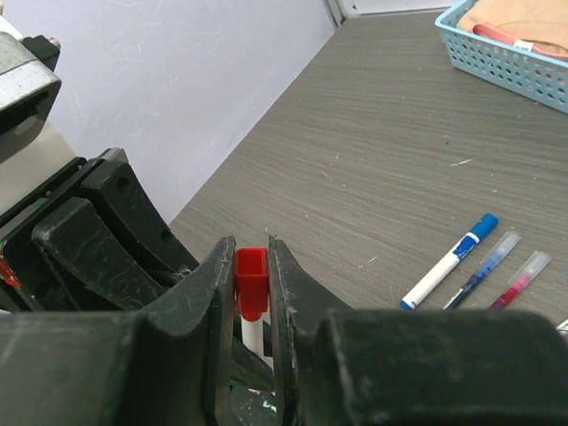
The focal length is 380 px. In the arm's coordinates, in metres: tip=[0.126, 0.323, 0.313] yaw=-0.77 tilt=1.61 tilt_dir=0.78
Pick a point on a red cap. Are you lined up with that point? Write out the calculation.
Red cap: pixel (250, 260)
Where the gripper would land if lowered straight down: (411, 413)
Gap right in the picture ≈ 0.005 m, ignoring height (the point only appears left of the landing spot because of the viewpoint)
Gap up in the picture ≈ -0.014 m, ignoring height (the point only appears above the landing spot because of the viewpoint)
Picture right, in the arm's axes = (cos(yaw), sin(yaw)) = (cos(-0.77), sin(-0.77)) = (0.718, -0.696)
Picture up, in the arm's axes = (-sin(yaw), cos(yaw)) = (0.696, 0.718)
Move = gap right * picture right + gap up * picture up = 0.005 * (0.718, -0.696) + (-0.014) * (0.696, 0.718) = (-0.006, -0.014) m
New position = tip + move = (0.126, 0.323) + (-0.006, -0.014) = (0.120, 0.309) m
Distance to move = sqrt((-0.006)^2 + (-0.014)^2) = 0.015 m
Lined up (within 0.02 m)? 0.015 < 0.02, so yes
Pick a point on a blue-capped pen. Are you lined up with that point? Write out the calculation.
Blue-capped pen: pixel (511, 238)
Where the gripper would land if lowered straight down: (411, 413)
Gap right in the picture ≈ 0.142 m
Gap up in the picture ≈ 0.143 m
Picture right, in the arm's axes = (cos(yaw), sin(yaw)) = (cos(-0.77), sin(-0.77)) = (0.718, -0.696)
Picture up, in the arm's axes = (-sin(yaw), cos(yaw)) = (0.696, 0.718)
Move = gap right * picture right + gap up * picture up = 0.142 * (0.718, -0.696) + 0.143 * (0.696, 0.718) = (0.201, 0.004) m
New position = tip + move = (0.126, 0.323) + (0.201, 0.004) = (0.327, 0.327) m
Distance to move = sqrt(0.201^2 + 0.004^2) = 0.201 m
Lined up (within 0.02 m)? 0.201 >= 0.02, so no
